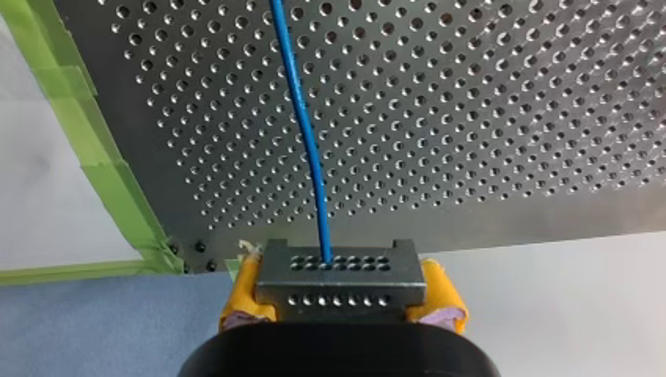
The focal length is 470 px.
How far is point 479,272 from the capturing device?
749mm

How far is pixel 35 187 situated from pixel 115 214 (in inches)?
2.89

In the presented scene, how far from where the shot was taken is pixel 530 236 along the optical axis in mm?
464

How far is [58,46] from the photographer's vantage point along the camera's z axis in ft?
1.141

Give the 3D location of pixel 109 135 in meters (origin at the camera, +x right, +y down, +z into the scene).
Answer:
(-0.190, -0.055, 0.399)

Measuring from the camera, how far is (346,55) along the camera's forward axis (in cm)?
34.7

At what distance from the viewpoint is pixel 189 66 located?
355mm

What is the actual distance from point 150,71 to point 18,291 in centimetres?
42.4

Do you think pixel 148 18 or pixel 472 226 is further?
pixel 472 226

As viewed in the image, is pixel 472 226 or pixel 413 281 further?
pixel 472 226

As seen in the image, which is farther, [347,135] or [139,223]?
[139,223]

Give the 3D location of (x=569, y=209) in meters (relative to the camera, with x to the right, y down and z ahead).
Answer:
(0.218, 0.007, 0.441)

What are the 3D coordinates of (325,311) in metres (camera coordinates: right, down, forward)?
(-0.002, 0.030, 0.128)

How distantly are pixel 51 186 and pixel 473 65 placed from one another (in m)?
0.386

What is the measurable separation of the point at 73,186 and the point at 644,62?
484mm

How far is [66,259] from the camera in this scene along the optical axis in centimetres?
51.5

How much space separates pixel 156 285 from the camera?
0.637 meters

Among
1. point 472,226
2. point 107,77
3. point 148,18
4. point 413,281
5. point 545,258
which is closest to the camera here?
point 413,281

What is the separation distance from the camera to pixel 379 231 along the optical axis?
1.531 feet

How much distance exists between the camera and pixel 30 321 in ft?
2.053

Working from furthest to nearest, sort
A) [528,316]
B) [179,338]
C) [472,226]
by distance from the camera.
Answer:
[528,316]
[179,338]
[472,226]

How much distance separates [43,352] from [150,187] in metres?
0.371

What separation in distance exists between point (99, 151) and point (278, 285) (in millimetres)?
348
